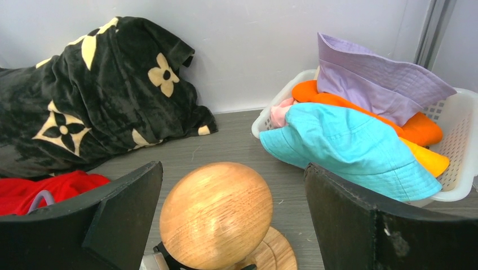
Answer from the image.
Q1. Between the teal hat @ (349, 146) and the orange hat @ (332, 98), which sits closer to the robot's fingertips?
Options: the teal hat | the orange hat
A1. the teal hat

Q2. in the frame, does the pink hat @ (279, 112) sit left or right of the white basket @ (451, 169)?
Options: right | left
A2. left

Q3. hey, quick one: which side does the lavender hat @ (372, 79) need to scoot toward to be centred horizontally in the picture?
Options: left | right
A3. left

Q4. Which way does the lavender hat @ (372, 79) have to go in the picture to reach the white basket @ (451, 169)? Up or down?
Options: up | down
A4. down

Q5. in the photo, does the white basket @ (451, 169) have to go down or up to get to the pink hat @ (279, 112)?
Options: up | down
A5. up

